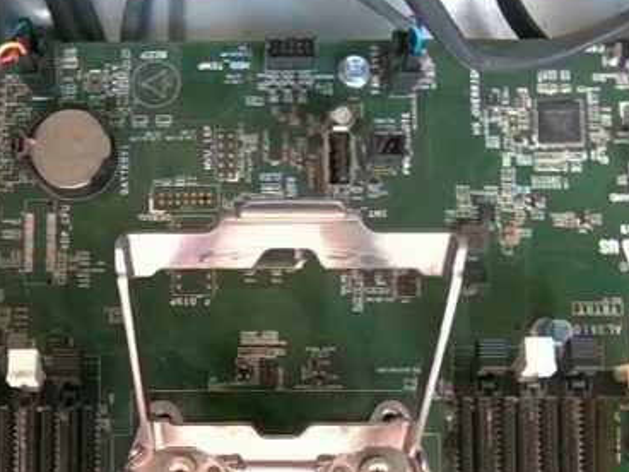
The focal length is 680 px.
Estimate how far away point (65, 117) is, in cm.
16.6
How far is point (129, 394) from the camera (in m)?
0.167
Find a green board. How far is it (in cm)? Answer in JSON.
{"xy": [281, 348], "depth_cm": 16.7}
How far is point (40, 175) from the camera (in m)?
0.165
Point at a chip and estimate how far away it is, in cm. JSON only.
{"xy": [558, 115], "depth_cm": 17.0}
